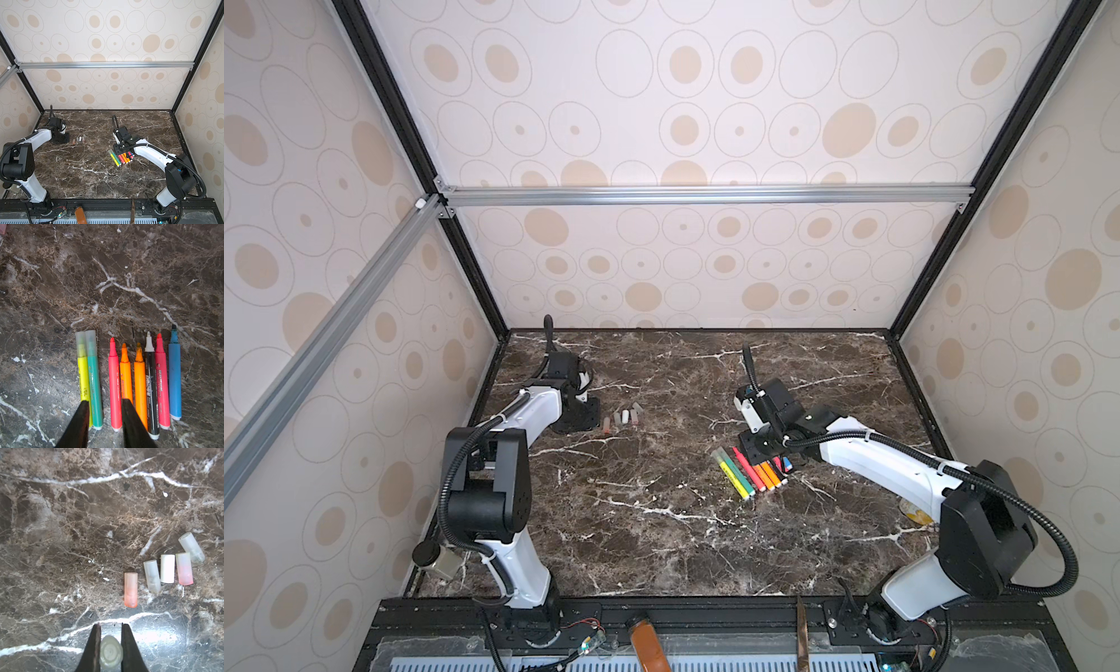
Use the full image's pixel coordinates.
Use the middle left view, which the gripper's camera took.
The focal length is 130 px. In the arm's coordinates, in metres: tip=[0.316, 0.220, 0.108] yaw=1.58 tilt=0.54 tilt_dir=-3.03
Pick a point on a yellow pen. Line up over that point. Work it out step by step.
Yellow pen: at (83, 375)
Going straight down, the gripper lands at: (109, 377)
Gap right in the picture ≈ -0.037 m
Gap up in the picture ≈ 0.002 m
Picture right, in the arm's axes = (cos(yaw), sin(yaw)) = (cos(1.58), sin(1.58)) = (-0.009, 1.000)
Picture up, in the arm's axes = (-sin(yaw), cos(yaw)) = (-1.000, -0.009)
Move = gap right · picture right + gap up · picture up = -0.037 · (-0.009, 1.000) + 0.002 · (-1.000, -0.009) = (-0.002, -0.037) m
Goal = tip + move = (0.316, 0.220) + (-0.002, -0.037) = (0.314, 0.183) m
Length of the move = √((-0.002)² + (-0.037)²) = 0.037 m
Lined up to begin with (within 0.02 m)? 0.037 ≥ 0.02, so no
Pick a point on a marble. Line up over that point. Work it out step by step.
Marble: at (198, 282)
Going straight down, the gripper lands at: (109, 377)
Gap right in the picture ≈ 0.133 m
Gap up in the picture ≈ 0.132 m
Picture right, in the arm's axes = (cos(yaw), sin(yaw)) = (cos(1.58), sin(1.58)) = (-0.009, 1.000)
Picture up, in the arm's axes = (-sin(yaw), cos(yaw)) = (-1.000, -0.009)
Move = gap right · picture right + gap up · picture up = 0.133 · (-0.009, 1.000) + 0.132 · (-1.000, -0.009) = (-0.133, 0.132) m
Goal = tip + move = (0.316, 0.220) + (-0.133, 0.132) = (0.183, 0.352) m
Length of the move = √((-0.133)² + 0.132²) = 0.187 m
Lined up to begin with (within 0.02 m)? 0.187 ≥ 0.02, so no
